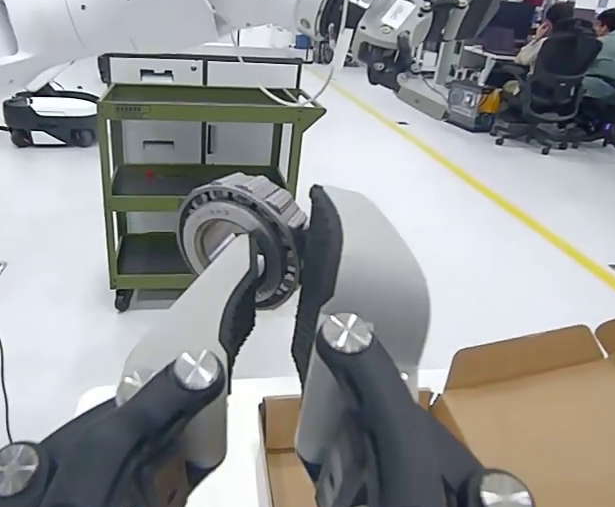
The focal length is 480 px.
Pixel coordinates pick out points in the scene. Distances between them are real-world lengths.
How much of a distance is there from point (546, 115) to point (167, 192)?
3.911 metres

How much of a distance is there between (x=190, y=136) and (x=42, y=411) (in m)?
1.073

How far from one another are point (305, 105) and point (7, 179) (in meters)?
2.080

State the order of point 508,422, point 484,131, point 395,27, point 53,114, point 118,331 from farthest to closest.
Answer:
point 484,131 > point 53,114 > point 118,331 > point 508,422 > point 395,27

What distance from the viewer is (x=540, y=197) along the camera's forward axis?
11.065 feet

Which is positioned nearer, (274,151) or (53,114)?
(274,151)

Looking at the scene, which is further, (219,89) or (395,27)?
(219,89)

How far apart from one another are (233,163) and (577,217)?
2.355 m

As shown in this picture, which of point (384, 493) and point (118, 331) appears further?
point (118, 331)

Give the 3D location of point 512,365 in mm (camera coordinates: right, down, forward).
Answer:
(241, 134, 600)

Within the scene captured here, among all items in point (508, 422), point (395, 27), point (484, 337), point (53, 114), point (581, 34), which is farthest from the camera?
point (581, 34)

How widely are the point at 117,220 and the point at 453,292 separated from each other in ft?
4.765

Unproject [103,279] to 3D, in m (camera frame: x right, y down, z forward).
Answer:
(-0.844, 0.108, 1.887)

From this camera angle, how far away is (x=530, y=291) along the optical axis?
226.6cm

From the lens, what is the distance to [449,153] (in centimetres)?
398.6

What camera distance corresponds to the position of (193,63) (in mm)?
1699

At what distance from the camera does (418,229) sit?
268.7cm

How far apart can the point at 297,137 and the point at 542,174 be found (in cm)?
287.7

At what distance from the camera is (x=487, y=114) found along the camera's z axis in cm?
473.7

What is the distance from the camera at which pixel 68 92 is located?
3.184 metres

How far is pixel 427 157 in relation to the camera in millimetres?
3841

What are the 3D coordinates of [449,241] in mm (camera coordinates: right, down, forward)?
(728, -64, 2607)

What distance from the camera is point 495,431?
543 mm
